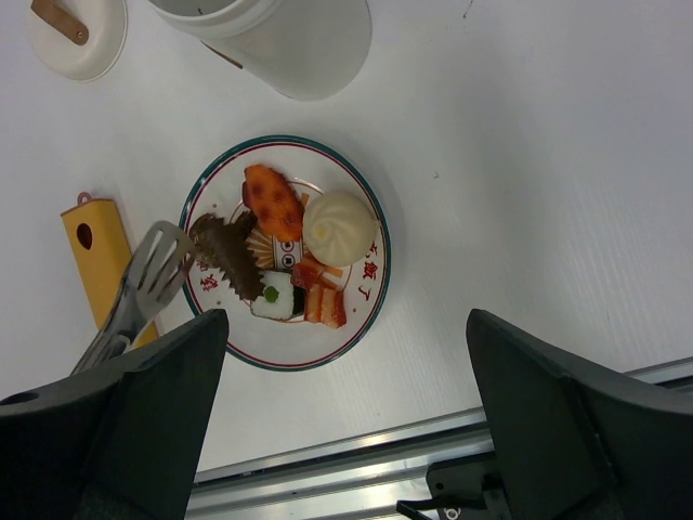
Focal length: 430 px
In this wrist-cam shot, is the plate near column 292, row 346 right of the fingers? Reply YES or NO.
NO.
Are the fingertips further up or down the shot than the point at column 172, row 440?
Up.
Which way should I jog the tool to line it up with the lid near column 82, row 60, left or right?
Left.
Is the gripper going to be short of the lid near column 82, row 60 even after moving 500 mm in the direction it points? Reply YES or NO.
NO.
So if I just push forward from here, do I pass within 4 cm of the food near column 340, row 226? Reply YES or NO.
NO.
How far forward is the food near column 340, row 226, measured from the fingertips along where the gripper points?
14 cm.
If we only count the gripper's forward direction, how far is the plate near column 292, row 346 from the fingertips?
10 cm.
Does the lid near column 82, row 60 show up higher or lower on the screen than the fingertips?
Higher.
